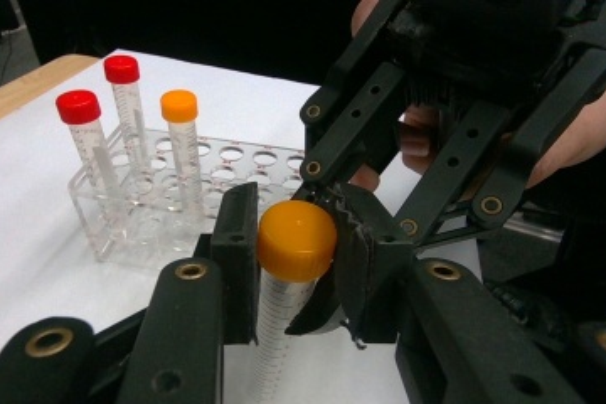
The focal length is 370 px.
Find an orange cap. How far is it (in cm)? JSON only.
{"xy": [297, 228], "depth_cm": 9.3}
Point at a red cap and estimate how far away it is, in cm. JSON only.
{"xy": [78, 105], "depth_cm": 19.0}
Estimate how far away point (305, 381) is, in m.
0.215
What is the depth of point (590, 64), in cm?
9.9
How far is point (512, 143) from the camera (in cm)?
10.1
